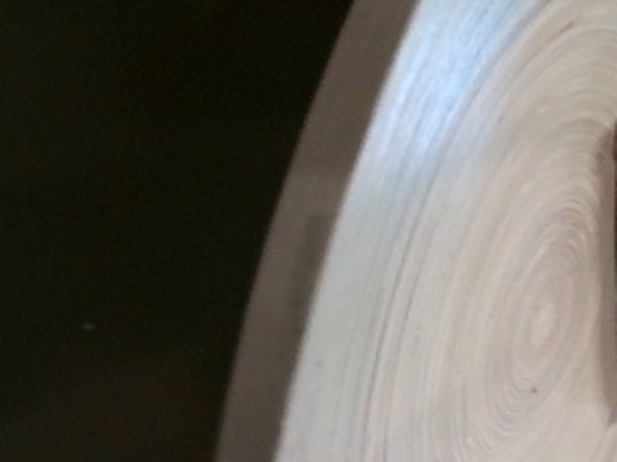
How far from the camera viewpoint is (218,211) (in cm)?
15.3

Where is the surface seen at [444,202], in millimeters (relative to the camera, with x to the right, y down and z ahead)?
(27, -5, 164)

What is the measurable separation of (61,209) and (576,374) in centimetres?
16.5

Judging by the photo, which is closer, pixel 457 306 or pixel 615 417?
pixel 457 306

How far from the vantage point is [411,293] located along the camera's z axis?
16.2 centimetres

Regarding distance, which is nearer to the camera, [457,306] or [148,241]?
[148,241]

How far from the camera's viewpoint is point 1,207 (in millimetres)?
124

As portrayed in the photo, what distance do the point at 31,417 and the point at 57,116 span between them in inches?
1.86

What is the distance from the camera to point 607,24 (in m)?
0.190

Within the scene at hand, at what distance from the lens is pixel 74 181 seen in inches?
5.17

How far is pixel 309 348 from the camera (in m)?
0.094

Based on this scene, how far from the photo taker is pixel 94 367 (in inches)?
5.58

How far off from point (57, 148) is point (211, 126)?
2.8cm

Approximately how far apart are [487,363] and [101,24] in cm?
11.8

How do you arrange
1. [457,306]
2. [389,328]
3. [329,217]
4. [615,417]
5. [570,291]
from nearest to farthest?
[329,217] < [389,328] < [457,306] < [570,291] < [615,417]

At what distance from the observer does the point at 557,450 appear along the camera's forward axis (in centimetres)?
23.9

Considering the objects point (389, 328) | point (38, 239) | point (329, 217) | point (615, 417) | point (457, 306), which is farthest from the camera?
point (615, 417)

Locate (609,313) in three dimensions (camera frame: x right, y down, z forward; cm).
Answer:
(9.2, 2.5, 24.8)

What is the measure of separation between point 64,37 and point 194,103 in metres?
0.025

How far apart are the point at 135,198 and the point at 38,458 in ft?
0.147

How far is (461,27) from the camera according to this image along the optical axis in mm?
125

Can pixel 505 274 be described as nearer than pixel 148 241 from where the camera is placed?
No

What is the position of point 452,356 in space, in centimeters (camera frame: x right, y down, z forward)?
(3.2, 2.8, 18.3)
